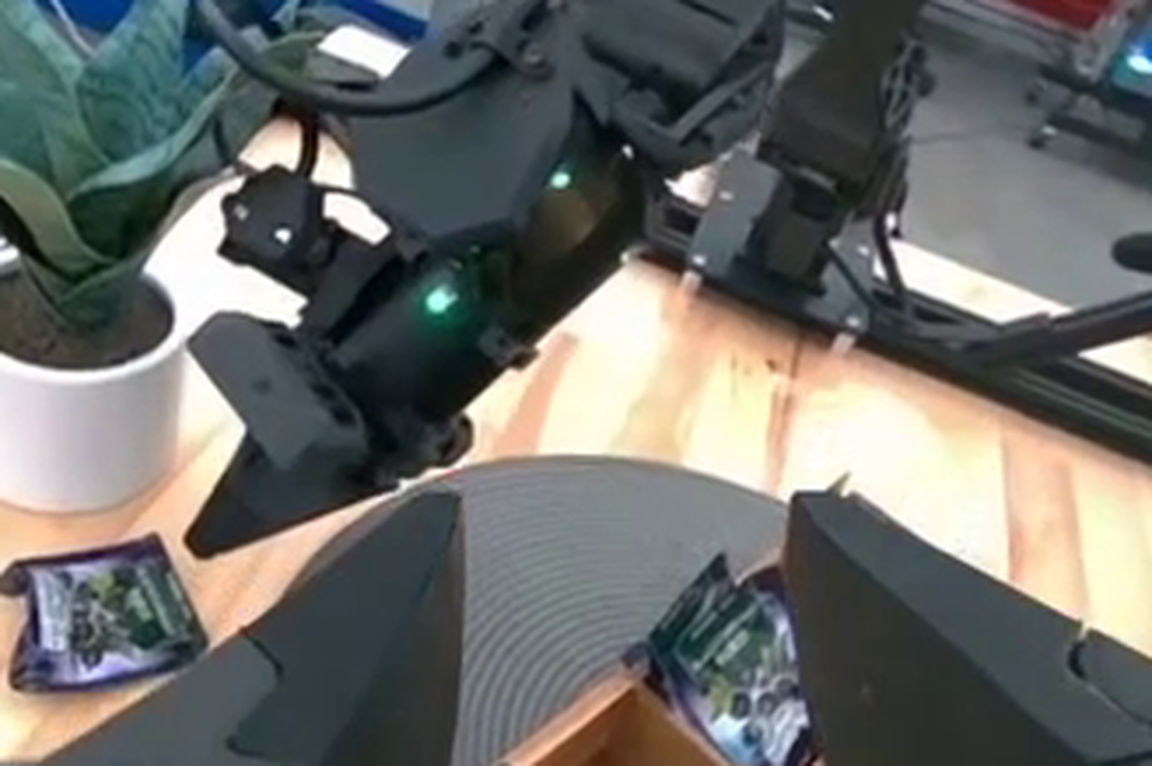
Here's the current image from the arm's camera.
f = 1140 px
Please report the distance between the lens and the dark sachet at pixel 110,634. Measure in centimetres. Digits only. 42.9
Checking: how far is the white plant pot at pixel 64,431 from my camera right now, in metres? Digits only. 0.439
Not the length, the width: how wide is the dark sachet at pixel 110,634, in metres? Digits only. 0.064
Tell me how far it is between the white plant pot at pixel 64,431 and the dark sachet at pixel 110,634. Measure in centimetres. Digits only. 8.0
